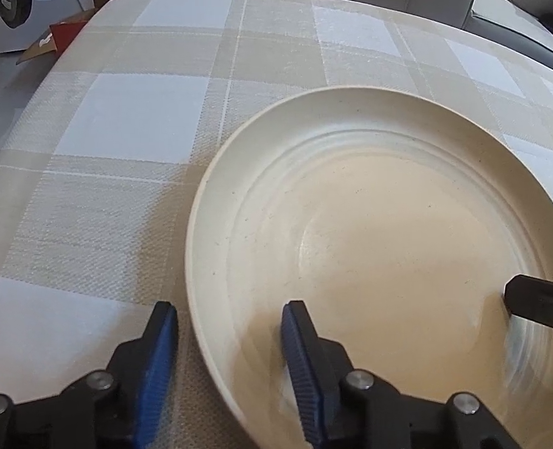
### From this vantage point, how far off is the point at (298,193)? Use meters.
Close to 0.163 m.

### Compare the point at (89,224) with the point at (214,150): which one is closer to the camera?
The point at (89,224) is in front.

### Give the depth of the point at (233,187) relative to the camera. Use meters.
That's 0.145 m.

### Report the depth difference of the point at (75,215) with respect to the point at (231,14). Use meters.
Roughly -0.123 m.

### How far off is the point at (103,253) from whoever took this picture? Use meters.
Approximately 0.138 m.

